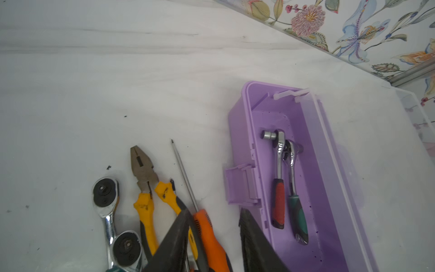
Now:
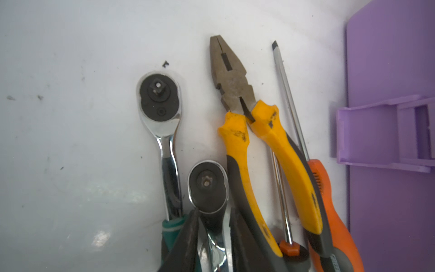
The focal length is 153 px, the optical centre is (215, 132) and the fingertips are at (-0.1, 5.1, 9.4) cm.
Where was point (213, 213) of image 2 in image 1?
[133, 264]
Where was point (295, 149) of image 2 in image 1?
[182, 208]
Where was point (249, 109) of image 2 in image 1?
[152, 188]
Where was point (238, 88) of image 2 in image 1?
[146, 176]
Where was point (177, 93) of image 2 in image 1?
[115, 186]
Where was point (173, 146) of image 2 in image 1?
[112, 219]
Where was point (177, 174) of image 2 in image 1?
[114, 237]
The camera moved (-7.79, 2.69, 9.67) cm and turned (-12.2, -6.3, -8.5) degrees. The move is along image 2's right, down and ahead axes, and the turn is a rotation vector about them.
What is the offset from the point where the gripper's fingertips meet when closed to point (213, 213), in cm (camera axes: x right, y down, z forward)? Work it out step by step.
Match in image 1: (133, 264)
Lens distortion: small
With the camera's turn undone = (133, 264) rotated by (12.2, 6.3, 8.5) degrees = (149, 201)
Disparity in x = 149 - 213 = -64 px
Pixels from centre = 149 - 215 = -66 px
Depth = (focal length * move right - pixels from centre * move ahead) / disparity = (153 * (-7.79) - (-66) * 9.67) / (-64) = (-1191.87 - (-638.22)) / (-64) = -553.65 / (-64) = 8.7 cm
Right of the camera: about -0.1 cm
Down from the camera: about 4.3 cm
Offset = (right, down, depth) - fingertips = (-0.1, 4.3, 8.7) - (-0.1, 5.1, 9.4) = (0.0, -0.8, -0.7) cm
Between the fingers? maybe
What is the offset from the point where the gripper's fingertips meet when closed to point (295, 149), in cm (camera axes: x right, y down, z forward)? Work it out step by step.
Match in image 1: (182, 208)
Lens distortion: small
With the camera's turn undone = (182, 208) rotated by (12.2, 6.3, 8.5) degrees = (193, 166)
Disparity in x = 193 - 295 = -102 px
Pixels from centre = 193 - 215 = -22 px
Depth = (focal length * move right - pixels from centre * move ahead) / disparity = (153 * (-7.79) - (-22) * 9.67) / (-102) = (-1191.87 - (-212.74)) / (-102) = -979.13 / (-102) = 9.6 cm
Right of the camera = (x - centre x) * depth / focal length = (295 - 215) * 9.6 / 153 = 5.0 cm
Down from the camera = (y - centre y) * depth / focal length = (149 - 132) * 9.6 / 153 = 1.1 cm
Offset = (right, down, depth) - fingertips = (5.0, 1.1, 9.6) - (-0.1, 5.1, 9.4) = (5.1, -4.0, 0.2) cm
Between the fingers? no
